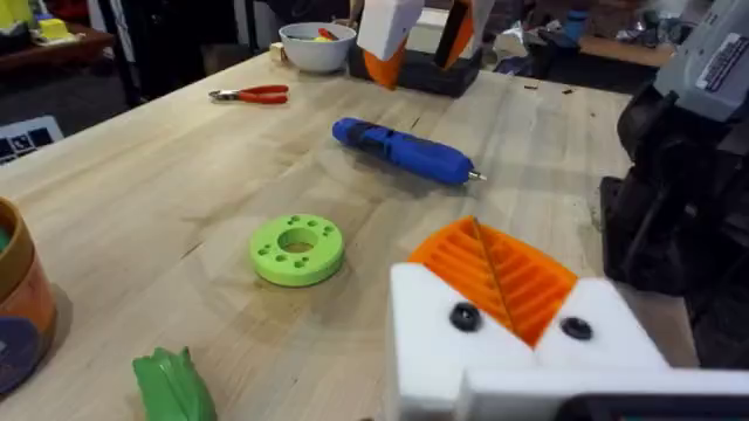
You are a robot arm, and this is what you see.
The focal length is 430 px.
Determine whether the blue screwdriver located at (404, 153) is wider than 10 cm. No
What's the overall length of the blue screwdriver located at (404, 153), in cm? Approx. 21.3 cm
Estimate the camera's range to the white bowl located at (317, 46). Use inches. Approx. 31.4 in
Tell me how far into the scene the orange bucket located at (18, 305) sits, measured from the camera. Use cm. Approx. 27.8 cm
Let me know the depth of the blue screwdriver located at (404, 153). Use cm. Approx. 54.0 cm
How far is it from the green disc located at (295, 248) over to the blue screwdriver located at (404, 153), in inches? Approx. 7.8 in
